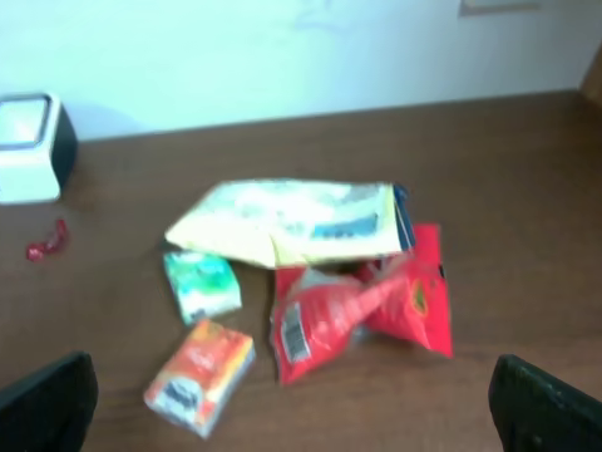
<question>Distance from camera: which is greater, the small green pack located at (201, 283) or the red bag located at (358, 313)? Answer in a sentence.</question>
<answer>Between the small green pack located at (201, 283) and the red bag located at (358, 313), the greater distance from the camera belongs to the small green pack.</answer>
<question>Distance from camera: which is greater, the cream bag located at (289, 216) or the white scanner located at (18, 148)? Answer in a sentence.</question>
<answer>Between the cream bag located at (289, 216) and the white scanner located at (18, 148), the greater distance from the camera belongs to the white scanner.</answer>
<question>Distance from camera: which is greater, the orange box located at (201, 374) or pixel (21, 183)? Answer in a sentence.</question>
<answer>Between the orange box located at (201, 374) and pixel (21, 183), the greater distance from the camera belongs to pixel (21, 183).</answer>
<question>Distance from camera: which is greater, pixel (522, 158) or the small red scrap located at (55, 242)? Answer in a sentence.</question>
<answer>Between pixel (522, 158) and the small red scrap located at (55, 242), the greater distance from the camera belongs to pixel (522, 158).</answer>
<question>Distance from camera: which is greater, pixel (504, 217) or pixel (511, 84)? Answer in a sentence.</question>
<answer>Between pixel (504, 217) and pixel (511, 84), the greater distance from the camera belongs to pixel (511, 84).</answer>
